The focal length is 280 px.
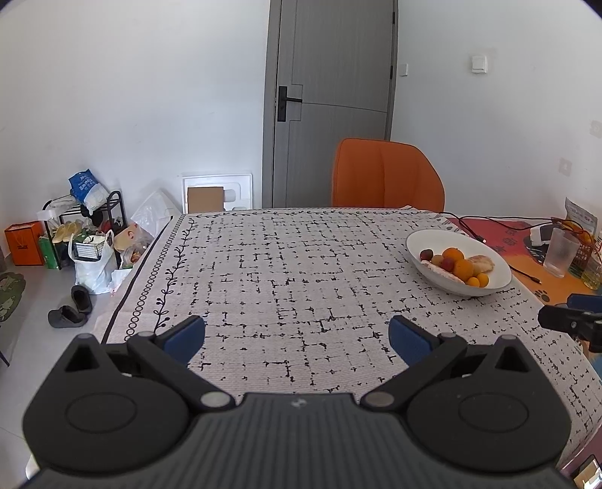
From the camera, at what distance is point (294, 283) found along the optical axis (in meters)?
0.40

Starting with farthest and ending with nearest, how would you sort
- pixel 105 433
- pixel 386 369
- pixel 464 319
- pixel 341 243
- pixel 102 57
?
pixel 102 57
pixel 341 243
pixel 464 319
pixel 386 369
pixel 105 433

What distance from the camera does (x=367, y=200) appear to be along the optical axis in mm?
952

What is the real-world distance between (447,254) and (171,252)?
0.49 m

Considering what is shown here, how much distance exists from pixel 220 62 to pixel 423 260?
1.69 metres

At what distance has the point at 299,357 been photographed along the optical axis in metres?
0.29

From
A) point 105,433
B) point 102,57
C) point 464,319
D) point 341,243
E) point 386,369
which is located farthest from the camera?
point 102,57

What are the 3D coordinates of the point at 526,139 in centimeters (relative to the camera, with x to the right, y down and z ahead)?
(88.8, -43.4, 75.2)

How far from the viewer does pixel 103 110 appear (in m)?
1.36

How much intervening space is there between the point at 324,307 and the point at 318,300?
1.7 centimetres

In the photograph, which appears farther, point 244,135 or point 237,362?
point 244,135

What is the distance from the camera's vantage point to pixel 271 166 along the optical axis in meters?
1.79

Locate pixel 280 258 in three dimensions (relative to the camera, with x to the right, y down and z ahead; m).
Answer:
(-0.030, 0.013, 0.456)

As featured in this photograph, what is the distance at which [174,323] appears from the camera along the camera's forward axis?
1.034 feet

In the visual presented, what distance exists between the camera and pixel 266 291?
15.13 inches

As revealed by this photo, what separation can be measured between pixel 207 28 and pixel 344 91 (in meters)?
1.01

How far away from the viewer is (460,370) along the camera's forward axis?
0.259 feet

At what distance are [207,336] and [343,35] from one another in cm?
195.0

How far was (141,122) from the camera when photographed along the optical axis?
1481 millimetres

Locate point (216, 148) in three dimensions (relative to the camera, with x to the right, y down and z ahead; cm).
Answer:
(-53.0, -66.6, 167.6)

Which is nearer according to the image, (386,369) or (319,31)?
(386,369)

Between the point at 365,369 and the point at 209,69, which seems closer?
the point at 365,369

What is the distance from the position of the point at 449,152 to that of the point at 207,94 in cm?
146.1
